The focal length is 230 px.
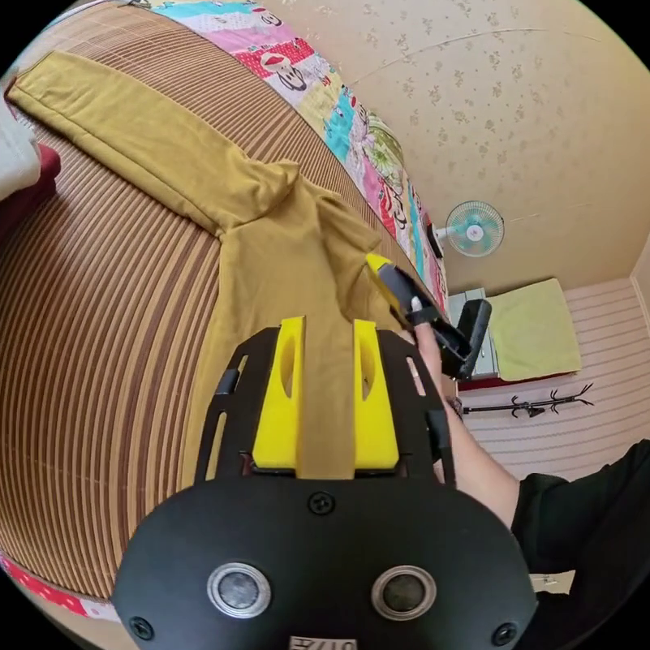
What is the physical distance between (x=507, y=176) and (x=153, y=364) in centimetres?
208.8

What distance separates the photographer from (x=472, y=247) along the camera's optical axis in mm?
1369

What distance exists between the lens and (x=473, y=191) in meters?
1.327

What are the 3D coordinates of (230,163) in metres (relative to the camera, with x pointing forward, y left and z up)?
(0.261, 0.137, 0.228)

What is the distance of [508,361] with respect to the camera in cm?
196.9

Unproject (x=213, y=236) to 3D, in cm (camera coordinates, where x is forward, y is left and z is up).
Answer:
(25.7, 14.2, 11.1)

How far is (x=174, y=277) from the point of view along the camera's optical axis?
21.4 centimetres

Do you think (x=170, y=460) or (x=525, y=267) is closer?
(x=170, y=460)

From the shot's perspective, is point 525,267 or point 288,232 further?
point 525,267

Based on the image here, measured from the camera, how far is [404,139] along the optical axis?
3.664 ft

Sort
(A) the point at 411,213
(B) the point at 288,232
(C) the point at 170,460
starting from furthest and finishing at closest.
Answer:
(A) the point at 411,213, (B) the point at 288,232, (C) the point at 170,460

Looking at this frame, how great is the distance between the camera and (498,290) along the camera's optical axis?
7.619ft

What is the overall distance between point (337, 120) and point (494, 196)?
144.4cm

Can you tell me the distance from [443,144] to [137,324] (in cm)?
175.2

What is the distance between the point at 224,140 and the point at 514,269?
2811 mm

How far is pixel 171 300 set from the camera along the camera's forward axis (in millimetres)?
209

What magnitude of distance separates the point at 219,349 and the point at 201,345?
2.0 centimetres

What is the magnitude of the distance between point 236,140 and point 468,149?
1.582 meters

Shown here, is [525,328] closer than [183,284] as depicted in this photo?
No

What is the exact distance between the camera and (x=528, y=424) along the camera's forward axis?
1842 millimetres

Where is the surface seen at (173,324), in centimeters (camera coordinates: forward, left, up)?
(20.7, 15.7, 0.1)

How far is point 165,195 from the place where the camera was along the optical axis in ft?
0.653

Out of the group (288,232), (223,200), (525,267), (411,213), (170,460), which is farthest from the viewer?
(525,267)
